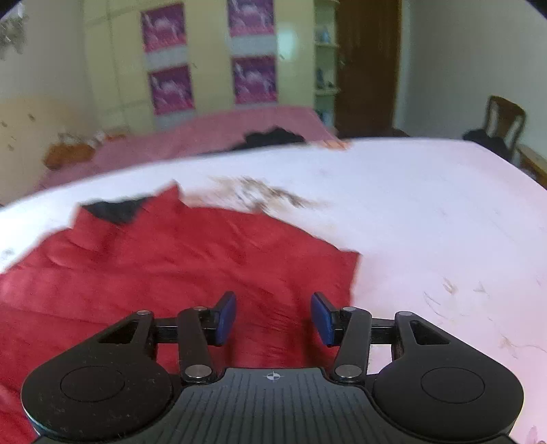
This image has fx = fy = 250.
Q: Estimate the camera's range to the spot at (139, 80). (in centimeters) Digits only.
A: 168.5
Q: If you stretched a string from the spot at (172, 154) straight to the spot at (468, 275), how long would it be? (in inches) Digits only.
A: 49.2
